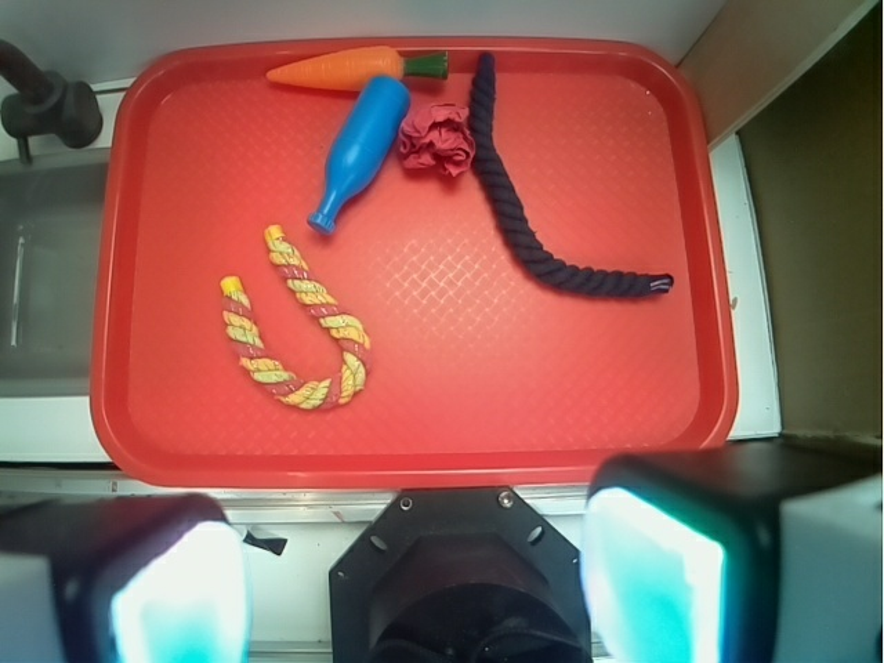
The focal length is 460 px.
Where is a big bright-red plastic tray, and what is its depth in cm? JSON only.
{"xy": [415, 401], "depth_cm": 28.3}
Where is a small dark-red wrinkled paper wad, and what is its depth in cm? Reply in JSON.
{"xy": [437, 141], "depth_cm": 27.6}
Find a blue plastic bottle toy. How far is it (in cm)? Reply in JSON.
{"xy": [359, 152], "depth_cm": 27.7}
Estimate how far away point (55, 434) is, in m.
0.281
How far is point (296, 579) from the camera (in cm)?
27.5
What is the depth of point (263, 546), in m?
0.277
